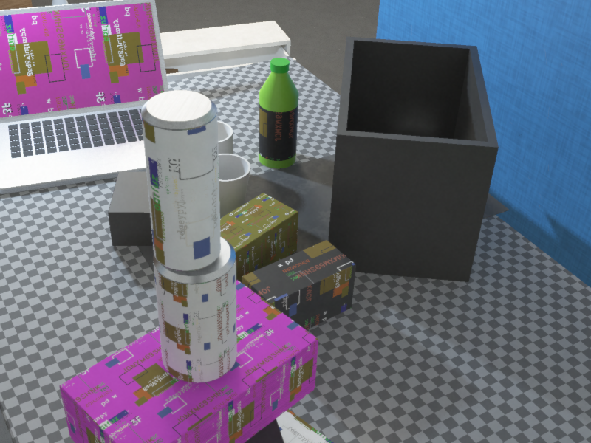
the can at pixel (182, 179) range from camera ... 0.559 metres.
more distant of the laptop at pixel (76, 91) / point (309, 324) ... The laptop at pixel (76, 91).
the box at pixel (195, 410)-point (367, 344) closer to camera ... The box at pixel (195, 410).
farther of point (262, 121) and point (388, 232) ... Point (262, 121).
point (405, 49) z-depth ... 1.215 metres.
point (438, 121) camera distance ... 1.283 metres.
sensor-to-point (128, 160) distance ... 1.303 metres.
